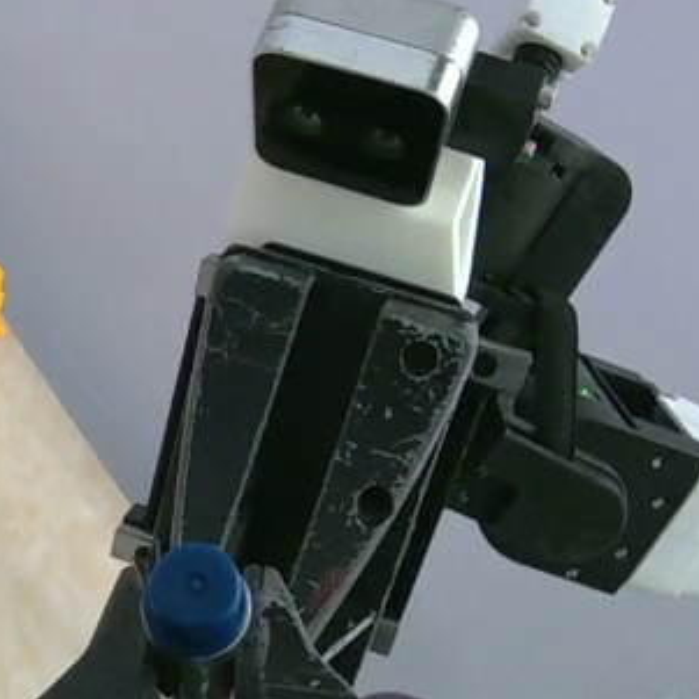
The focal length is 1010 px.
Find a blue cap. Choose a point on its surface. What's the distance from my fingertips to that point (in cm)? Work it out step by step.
Where the fingertips would meet: pixel (206, 590), depth ≈ 14.9 cm
Blue cap: pixel (193, 593), depth ≈ 11.0 cm
Forward = object depth - fingertip depth = 11.0 - 14.9 = -3.9 cm
Right of the fingertips ≈ -0.1 cm
Down from the fingertips ≈ -0.5 cm
Straight-line distance = sqrt(forward^2 + right^2 + down^2) = sqrt((-3.9)^2 + (-0.1)^2 + (-0.5)^2) = 3.9 cm
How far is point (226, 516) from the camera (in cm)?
21.8
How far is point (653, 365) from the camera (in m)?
0.665
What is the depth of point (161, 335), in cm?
72.2
